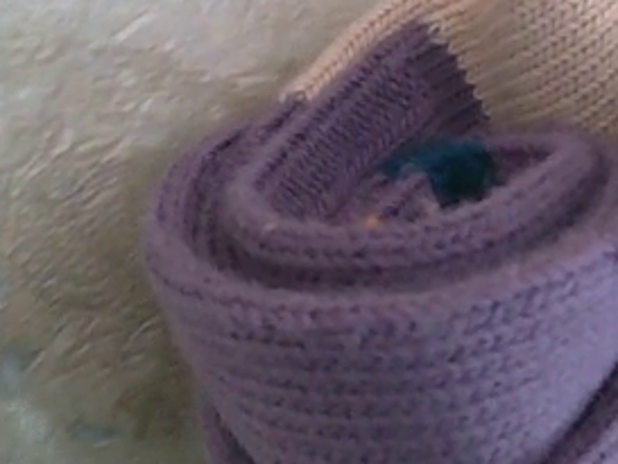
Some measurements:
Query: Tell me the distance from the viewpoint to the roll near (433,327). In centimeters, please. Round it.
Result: Around 6 centimeters.
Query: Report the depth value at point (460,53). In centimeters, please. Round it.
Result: Around 10 centimeters.
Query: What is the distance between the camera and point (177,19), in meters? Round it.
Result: Around 0.09 meters.
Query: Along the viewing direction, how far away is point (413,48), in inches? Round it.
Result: Around 4 inches.
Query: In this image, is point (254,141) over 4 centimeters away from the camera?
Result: Yes.
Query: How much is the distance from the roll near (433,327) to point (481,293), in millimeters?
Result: Around 4 millimeters.
